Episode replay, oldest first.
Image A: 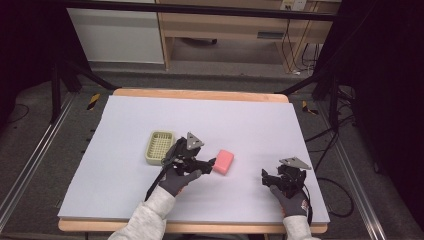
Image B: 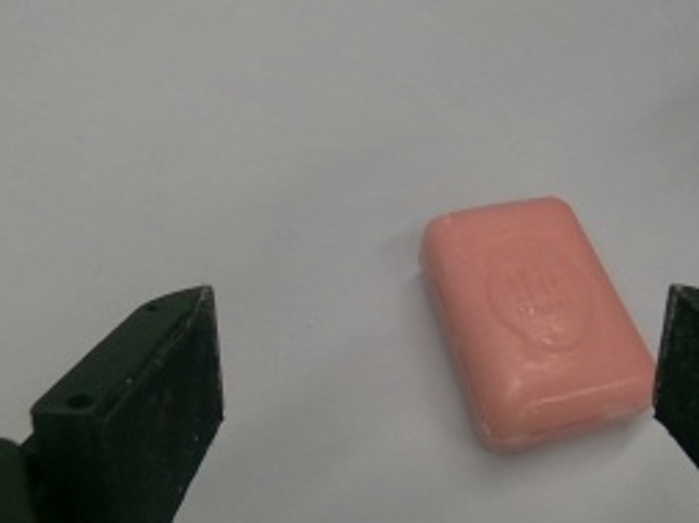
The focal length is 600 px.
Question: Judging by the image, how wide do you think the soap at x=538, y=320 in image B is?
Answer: 54 mm

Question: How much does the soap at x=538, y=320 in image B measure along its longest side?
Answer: 77 mm

